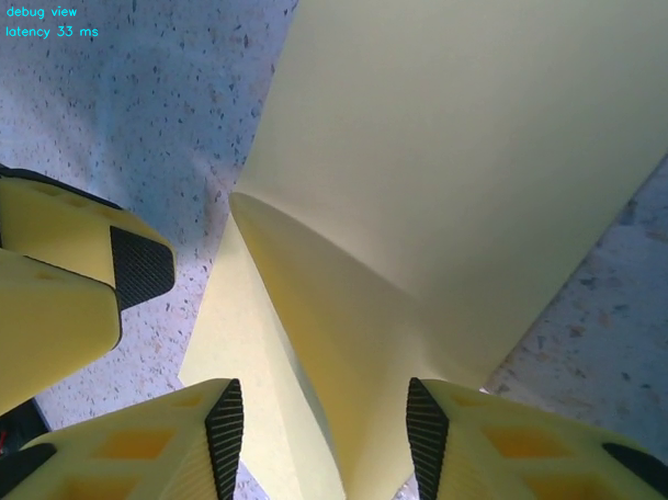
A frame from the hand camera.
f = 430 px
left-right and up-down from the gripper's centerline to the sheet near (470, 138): right 1.3 in and up 2.0 in
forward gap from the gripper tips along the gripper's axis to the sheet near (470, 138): 1.0 in
